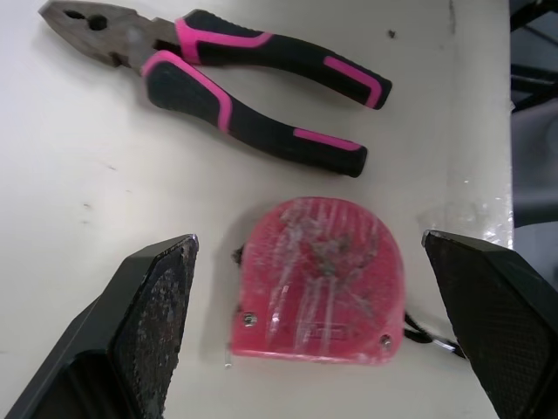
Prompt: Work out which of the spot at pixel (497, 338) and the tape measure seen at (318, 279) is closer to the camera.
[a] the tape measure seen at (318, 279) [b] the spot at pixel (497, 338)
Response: b

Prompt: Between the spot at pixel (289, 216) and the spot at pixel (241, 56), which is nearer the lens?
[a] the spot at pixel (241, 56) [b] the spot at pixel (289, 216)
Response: b

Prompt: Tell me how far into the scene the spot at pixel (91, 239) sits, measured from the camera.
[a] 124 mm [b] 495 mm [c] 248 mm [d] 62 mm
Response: a

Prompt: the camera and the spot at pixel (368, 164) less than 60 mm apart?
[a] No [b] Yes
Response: a

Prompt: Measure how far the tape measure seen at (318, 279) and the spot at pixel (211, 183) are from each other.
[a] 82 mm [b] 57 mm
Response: b

